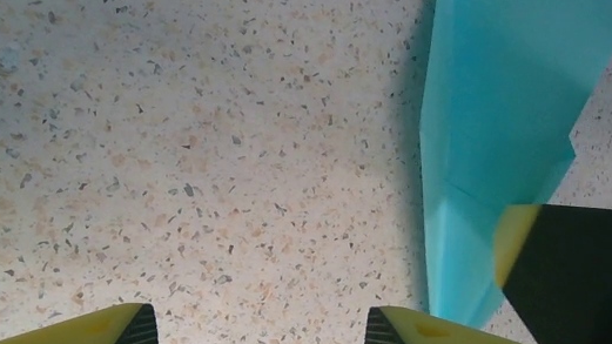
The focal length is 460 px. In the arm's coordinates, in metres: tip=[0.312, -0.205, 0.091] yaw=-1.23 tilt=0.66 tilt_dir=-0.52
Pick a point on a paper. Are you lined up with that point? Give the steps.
Paper: at (522, 48)
Going straight down, the gripper lands at: (148, 242)
Gap right in the image: about 0.175 m
Gap up in the image: about 0.080 m
Image right, in the arm's axes = (cos(yaw), sin(yaw)) = (cos(-1.23), sin(-1.23)) = (0.334, -0.942)
Image up, in the arm's axes = (-sin(yaw), cos(yaw)) = (0.942, 0.334)
Move = gap right * image right + gap up * image up = 0.175 * (0.334, -0.942) + 0.080 * (0.942, 0.334) = (0.134, -0.138) m
Target = tip + move = (0.312, -0.205) + (0.134, -0.138) = (0.446, -0.343) m
Distance to move = sqrt(0.134^2 + (-0.138)^2) = 0.192 m
Lined up (within 0.02 m)? 0.192 >= 0.02, so no
